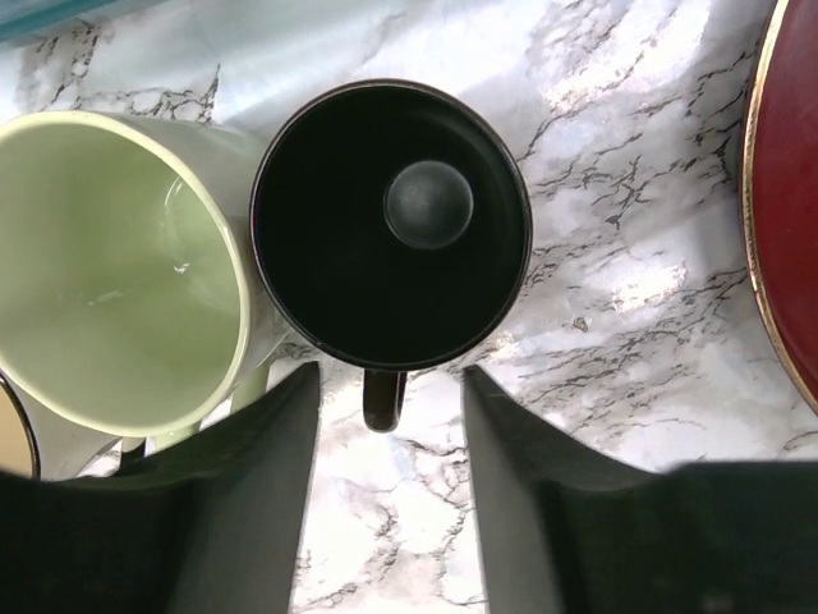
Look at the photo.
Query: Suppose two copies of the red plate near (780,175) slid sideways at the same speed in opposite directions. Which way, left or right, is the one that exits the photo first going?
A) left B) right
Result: B
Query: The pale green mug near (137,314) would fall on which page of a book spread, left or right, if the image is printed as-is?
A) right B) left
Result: B
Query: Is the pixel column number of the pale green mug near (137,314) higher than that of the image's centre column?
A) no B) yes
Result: A
